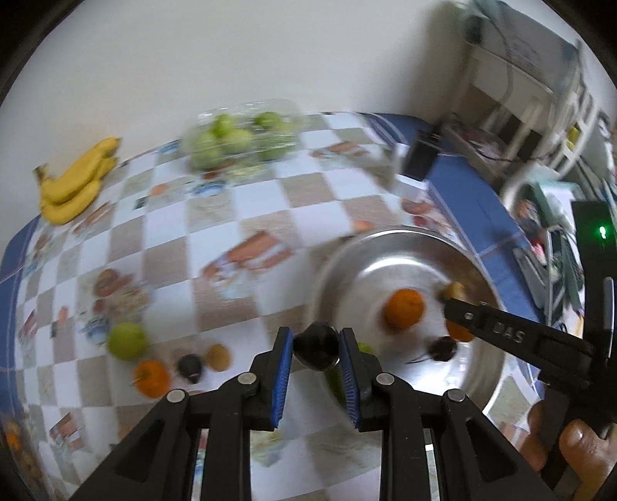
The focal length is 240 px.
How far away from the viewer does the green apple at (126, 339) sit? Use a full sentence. Relative to the camera, the green apple at (126, 339) sits at a depth of 16.6 centimeters.
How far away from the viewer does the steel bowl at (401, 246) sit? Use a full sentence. Relative to the camera, the steel bowl at (401, 246) sits at a depth of 25.4 centimeters.
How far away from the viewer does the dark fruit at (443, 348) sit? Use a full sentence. Relative to the camera, the dark fruit at (443, 348) sits at a depth of 20.5 centimeters.
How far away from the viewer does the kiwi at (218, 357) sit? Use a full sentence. Relative to the camera, the kiwi at (218, 357) sits at a depth of 18.3 centimeters.
